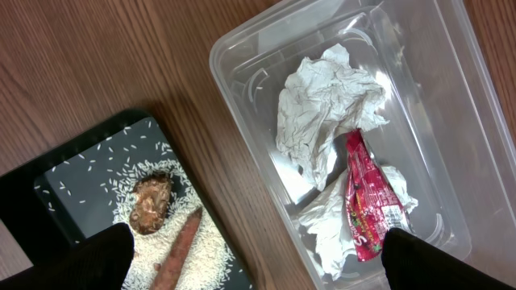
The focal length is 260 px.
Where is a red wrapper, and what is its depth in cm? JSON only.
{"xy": [373, 205], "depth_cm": 27.2}
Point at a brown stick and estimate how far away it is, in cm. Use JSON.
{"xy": [167, 277], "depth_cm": 28.7}
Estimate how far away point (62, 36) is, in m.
0.280
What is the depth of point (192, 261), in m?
0.310
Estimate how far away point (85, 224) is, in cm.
30.5
